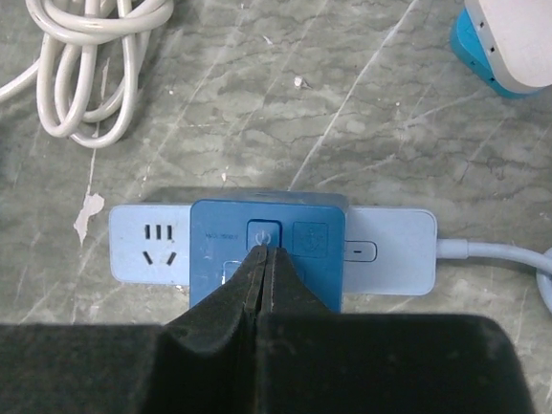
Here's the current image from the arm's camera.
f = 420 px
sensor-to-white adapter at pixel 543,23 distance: 17.9 cm
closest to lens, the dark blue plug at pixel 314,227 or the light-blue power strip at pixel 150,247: the dark blue plug
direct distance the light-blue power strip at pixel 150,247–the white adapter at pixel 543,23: 21.9 cm
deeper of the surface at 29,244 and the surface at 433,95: the surface at 29,244
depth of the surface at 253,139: 24.0 cm
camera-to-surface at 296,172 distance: 23.7 cm
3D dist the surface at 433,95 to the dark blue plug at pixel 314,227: 11.9 cm
